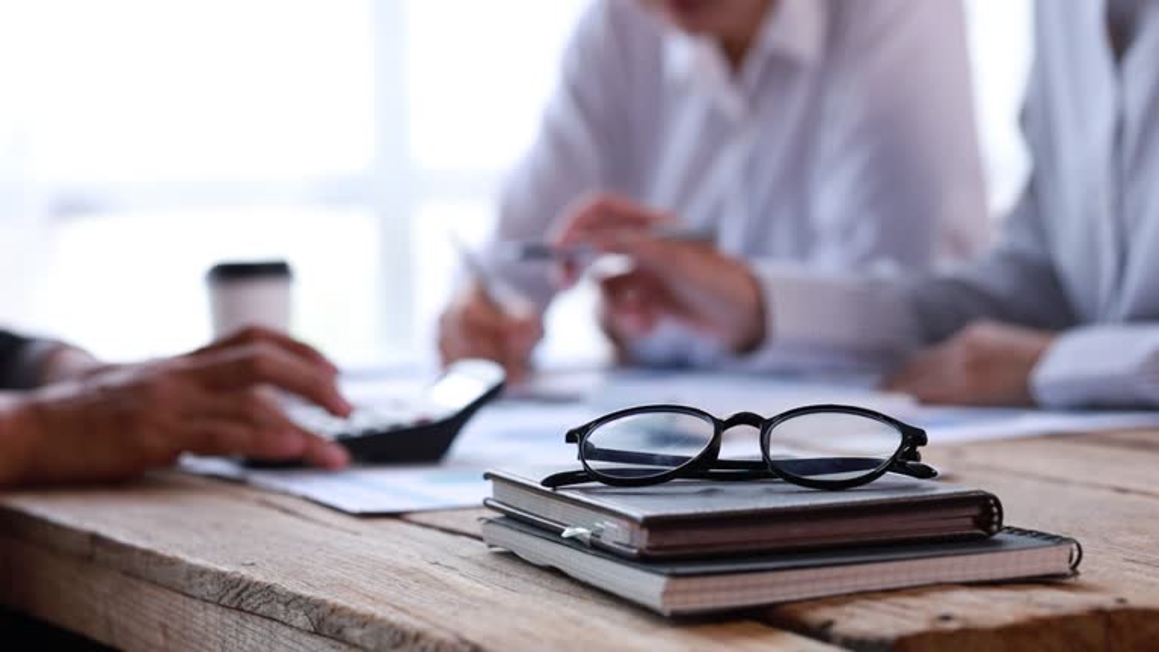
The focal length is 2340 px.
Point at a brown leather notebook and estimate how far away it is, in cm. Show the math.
Pixel: (743, 512)
Edges: (489, 503), (1001, 516)
Size in pixels = sqrt((1001 - 489)^2 + (516 - 503)^2) = 512 px
Physical size ≈ 18.0 cm
Distance from the camera = focal length * physical size / size in pixels = 2340 * 18.0 / 512 = 82.3 cm
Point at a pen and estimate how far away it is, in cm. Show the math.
Pixel: (589, 249)
Edges: (500, 255), (716, 233)
Size in pixels = sqrt((716 - 500)^2 + (255 - 233)^2) = 217 px
Physical size ≈ 15.0 cm
Distance from the camera = focal length * physical size / size in pixels = 2340 * 15.0 / 217 = 161.8 cm
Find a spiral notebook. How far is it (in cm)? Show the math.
Pixel: (791, 566)
Edges: (488, 544), (1076, 566)
Size in pixels = sqrt((1076 - 488)^2 + (566 - 544)^2) = 588 px
Physical size ≈ 20.5 cm
Distance from the camera = focal length * physical size / size in pixels = 2340 * 20.5 / 588 = 81.6 cm
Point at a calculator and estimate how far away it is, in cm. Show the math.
Pixel: (408, 417)
Edges: (248, 462), (501, 390)
Size in pixels = sqrt((501 - 248)^2 + (462 - 390)^2) = 263 px
Physical size ≈ 13.6 cm
Distance from the camera = focal length * physical size / size in pixels = 2340 * 13.6 / 263 = 121.0 cm
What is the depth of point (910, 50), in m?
1.841
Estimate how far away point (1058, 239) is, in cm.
163.9
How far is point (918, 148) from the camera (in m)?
1.818
